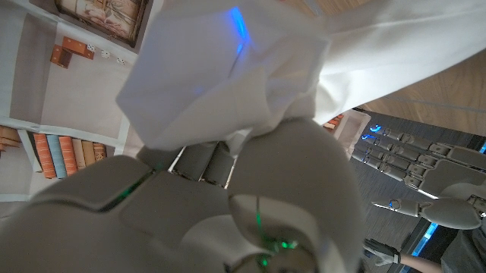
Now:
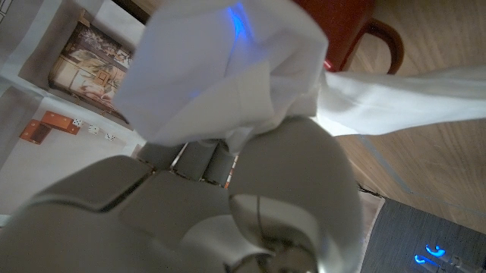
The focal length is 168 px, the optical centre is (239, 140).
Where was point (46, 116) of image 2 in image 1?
[65, 41]
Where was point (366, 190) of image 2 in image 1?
[353, 108]
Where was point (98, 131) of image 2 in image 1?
[109, 56]
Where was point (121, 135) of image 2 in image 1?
[129, 59]
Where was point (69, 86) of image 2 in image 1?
[75, 11]
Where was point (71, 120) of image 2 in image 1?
[85, 45]
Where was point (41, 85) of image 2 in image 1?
[51, 10]
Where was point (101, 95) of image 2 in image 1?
[104, 20]
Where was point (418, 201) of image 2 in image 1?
[393, 106]
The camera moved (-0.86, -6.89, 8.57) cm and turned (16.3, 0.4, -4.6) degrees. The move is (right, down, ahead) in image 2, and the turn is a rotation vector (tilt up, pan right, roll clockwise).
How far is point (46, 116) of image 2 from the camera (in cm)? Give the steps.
Match in image 1: (65, 41)
Lens distortion: small, but non-square pixels can throw off triangulation
Depth: about 28.2 cm
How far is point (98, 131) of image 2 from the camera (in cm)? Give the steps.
Match in image 1: (109, 56)
Lens distortion: small, but non-square pixels can throw off triangulation
Depth: about 32.3 cm
